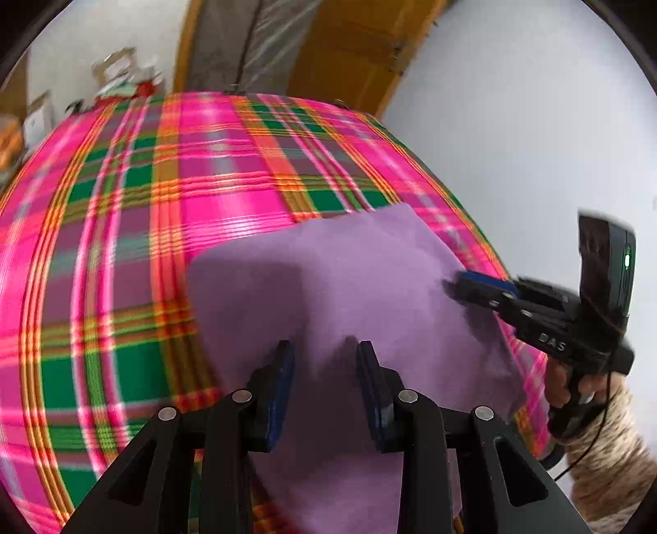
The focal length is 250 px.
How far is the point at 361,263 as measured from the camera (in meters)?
0.175

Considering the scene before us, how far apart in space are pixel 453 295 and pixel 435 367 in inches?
2.70

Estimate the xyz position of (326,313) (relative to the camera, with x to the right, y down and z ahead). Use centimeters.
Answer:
(0.0, 1.8, 14.2)

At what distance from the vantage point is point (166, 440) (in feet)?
0.171

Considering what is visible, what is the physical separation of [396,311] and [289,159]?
0.234 metres

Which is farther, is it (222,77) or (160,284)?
(222,77)

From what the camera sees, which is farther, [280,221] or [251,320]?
[280,221]

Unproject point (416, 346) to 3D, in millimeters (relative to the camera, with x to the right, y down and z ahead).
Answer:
(59, 42, 155)

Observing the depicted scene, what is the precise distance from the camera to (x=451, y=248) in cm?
30.3

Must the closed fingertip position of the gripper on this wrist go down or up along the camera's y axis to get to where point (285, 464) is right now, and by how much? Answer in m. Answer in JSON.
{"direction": "down", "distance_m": 0.063}

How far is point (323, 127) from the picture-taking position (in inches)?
15.35

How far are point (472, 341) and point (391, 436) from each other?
14.7cm

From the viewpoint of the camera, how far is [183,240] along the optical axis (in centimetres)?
17.8

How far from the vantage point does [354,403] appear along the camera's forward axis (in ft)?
0.407

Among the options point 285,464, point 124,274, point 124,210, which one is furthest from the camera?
point 124,210

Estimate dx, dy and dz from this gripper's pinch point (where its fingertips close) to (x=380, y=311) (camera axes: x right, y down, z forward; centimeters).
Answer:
(3.4, -1.6, 2.6)

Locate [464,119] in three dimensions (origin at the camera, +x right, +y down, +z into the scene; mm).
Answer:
(570, -671, 777)

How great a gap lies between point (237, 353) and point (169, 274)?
8.7cm

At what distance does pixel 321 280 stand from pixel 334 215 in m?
0.121

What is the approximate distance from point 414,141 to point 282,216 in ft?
3.637

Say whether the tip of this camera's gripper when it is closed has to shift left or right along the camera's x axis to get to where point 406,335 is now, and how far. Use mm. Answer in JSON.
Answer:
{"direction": "right", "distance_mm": 51}

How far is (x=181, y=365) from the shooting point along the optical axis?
13.2 centimetres

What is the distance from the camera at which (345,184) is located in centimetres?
29.6

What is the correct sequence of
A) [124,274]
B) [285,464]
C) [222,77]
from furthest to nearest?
[222,77], [124,274], [285,464]

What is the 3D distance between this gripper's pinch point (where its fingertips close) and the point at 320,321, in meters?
0.016

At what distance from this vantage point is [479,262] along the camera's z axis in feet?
1.028
